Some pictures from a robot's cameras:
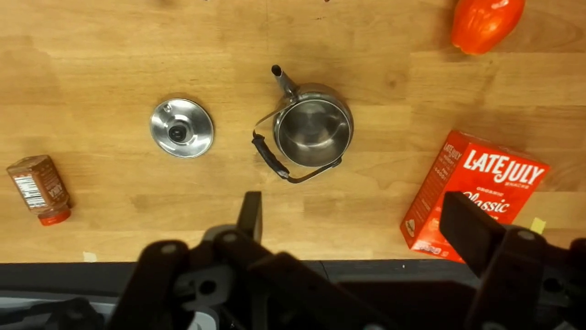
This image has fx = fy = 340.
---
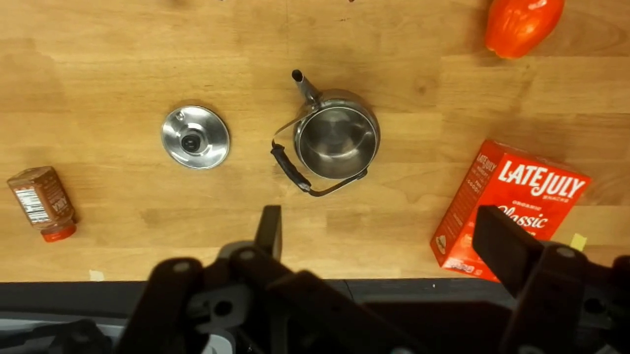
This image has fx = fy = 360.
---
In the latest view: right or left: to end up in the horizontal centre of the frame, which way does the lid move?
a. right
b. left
a.
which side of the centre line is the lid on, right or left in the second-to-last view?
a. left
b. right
a.
